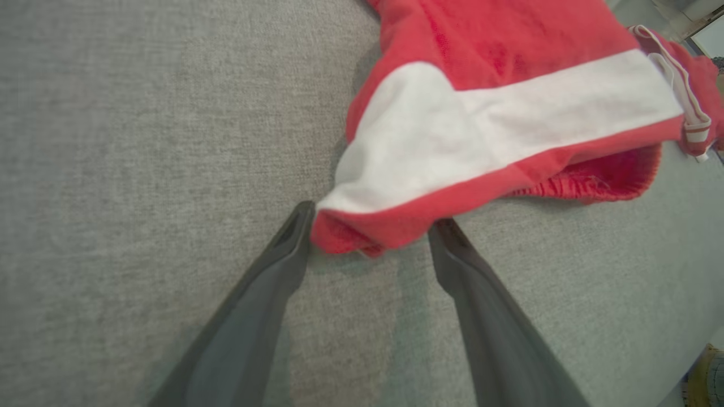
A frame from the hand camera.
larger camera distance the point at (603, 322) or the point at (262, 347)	the point at (603, 322)
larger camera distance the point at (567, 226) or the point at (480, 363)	the point at (567, 226)
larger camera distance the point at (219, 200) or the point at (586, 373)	the point at (586, 373)
